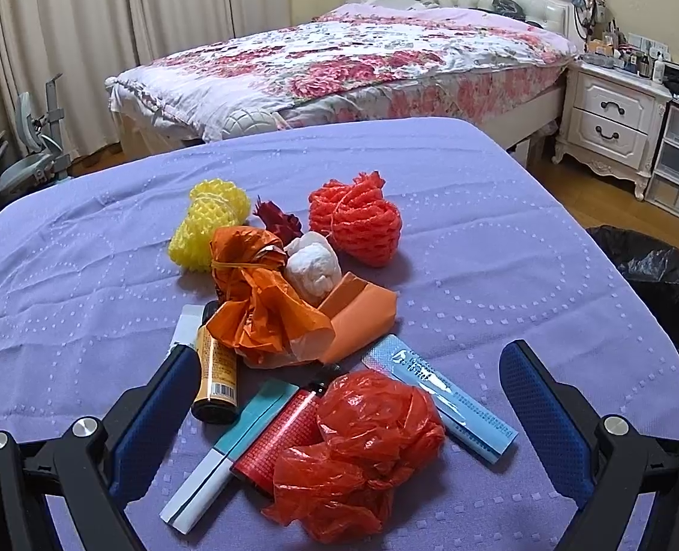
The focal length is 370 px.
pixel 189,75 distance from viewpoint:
88.9cm.
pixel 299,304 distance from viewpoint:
16.4cm.
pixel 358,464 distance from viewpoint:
12.1cm.
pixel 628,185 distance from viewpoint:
141.2cm.
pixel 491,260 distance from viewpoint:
23.6cm.
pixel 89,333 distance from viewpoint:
21.7cm.
